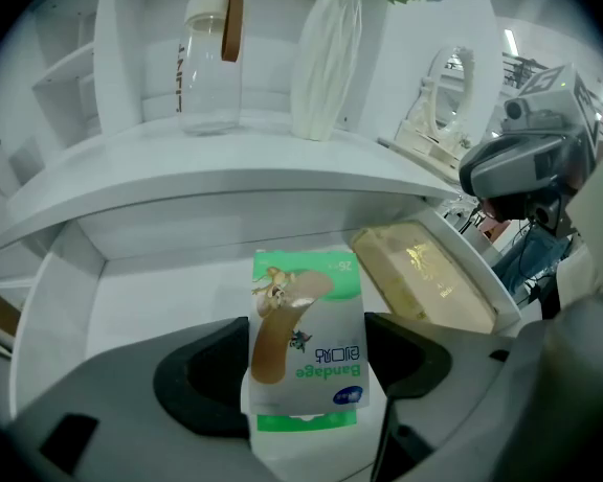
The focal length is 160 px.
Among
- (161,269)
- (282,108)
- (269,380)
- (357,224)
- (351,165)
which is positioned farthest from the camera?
(282,108)

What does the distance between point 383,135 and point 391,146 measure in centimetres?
11.6

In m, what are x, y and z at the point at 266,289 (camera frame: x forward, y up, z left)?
(0.100, -0.032, 0.023)

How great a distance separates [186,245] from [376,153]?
1.033 feet

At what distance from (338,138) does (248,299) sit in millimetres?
293

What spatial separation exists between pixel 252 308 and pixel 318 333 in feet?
0.15

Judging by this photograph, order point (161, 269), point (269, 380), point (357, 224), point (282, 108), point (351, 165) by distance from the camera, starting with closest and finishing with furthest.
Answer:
point (269, 380) < point (351, 165) < point (161, 269) < point (357, 224) < point (282, 108)

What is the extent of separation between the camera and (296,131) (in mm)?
178

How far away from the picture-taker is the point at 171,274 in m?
0.16

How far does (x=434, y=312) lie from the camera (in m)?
0.13

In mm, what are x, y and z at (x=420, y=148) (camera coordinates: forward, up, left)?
(689, 518, -664)

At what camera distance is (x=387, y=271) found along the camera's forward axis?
0.581ft

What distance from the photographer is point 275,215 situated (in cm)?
19.1

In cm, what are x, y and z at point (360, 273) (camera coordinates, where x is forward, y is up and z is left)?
(20.7, -4.5, -8.1)

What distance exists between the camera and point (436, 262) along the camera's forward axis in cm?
18.5

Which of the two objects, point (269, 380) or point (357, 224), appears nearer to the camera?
point (269, 380)

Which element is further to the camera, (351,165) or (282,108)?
(282,108)

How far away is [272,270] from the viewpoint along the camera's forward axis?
10.4cm

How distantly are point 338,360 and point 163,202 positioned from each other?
19.9cm

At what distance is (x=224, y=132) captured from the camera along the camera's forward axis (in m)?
0.15

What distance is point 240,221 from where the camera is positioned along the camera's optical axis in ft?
0.59

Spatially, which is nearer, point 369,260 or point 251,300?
point 251,300

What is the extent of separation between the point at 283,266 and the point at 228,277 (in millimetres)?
103
